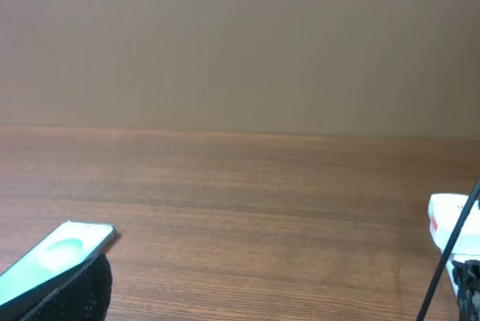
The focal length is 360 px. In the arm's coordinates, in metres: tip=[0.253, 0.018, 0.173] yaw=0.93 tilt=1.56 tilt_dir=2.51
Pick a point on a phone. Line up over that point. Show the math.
Phone: at (77, 239)
Going straight down, the gripper lands: below the picture
Gap right in the picture ≈ -0.225 m
Gap up in the picture ≈ 0.228 m
Picture right, in the arm's axes = (cos(yaw), sin(yaw)) = (cos(0.93), sin(0.93)) = (0.598, 0.802)
Picture up, in the arm's axes = (-sin(yaw), cos(yaw)) = (-0.802, 0.598)
Move = gap right × picture right + gap up × picture up = -0.225 × (0.598, 0.802) + 0.228 × (-0.802, 0.598) = (-0.317, -0.044) m
Goal = tip + move = (0.253, 0.018) + (-0.317, -0.044) = (-0.064, -0.026) m
Length of the move = √((-0.317)² + (-0.044)²) = 0.320 m
Lined up before the move (within 0.02 m)? 0.320 ≥ 0.02, so no
